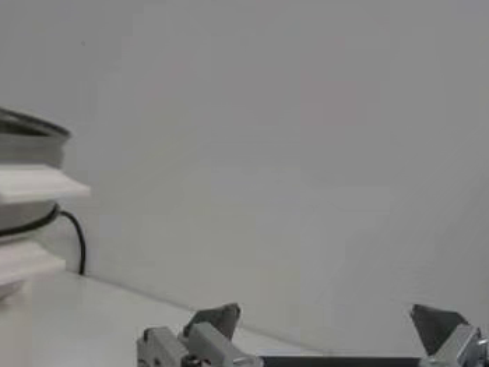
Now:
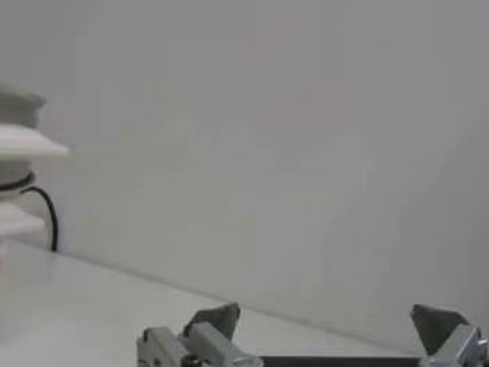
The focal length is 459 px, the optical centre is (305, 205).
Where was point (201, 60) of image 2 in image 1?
[228, 85]
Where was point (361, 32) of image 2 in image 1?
[391, 56]
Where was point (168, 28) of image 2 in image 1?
[195, 53]
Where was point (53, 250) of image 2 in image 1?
[81, 273]
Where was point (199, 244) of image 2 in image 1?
[224, 271]
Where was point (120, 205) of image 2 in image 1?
[147, 230]
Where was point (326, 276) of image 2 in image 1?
[353, 306]
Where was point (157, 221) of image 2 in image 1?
[182, 246]
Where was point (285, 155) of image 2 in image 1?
[312, 181]
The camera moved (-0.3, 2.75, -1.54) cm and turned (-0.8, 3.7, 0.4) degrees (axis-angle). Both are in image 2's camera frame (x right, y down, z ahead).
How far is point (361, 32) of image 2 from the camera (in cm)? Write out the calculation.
Same point in image 1: (391, 56)
Lens distortion: small
Corrected for the turn = (391, 56) rotated by (0.8, -3.7, -0.4) degrees = (360, 50)
Shift in y = 50 - 32 = 18 px
Pixels from centre = 50 - 205 = -155 px
Depth = (focal length · move down - pixels from centre · move ahead) / shift = (459 · 2.75 - (-155) · (-1.54)) / 18 = (1262.25 - 238.7) / 18 = 1023.55 / 18 = 56.9 cm
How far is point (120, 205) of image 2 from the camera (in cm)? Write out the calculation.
Same point in image 1: (147, 230)
Lens distortion: small
Corrected for the turn = (147, 230) rotated by (0.8, -3.7, -0.4) degrees = (113, 225)
Shift in y = 225 - 205 = 20 px
Pixels from centre = 225 - 205 = 20 px
Depth = (focal length · move down - pixels from centre · move ahead) / shift = (459 · 2.75 - 20 · (-1.54)) / 20 = (1262.25 - (-30.8)) / 20 = 1293.05 / 20 = 64.7 cm
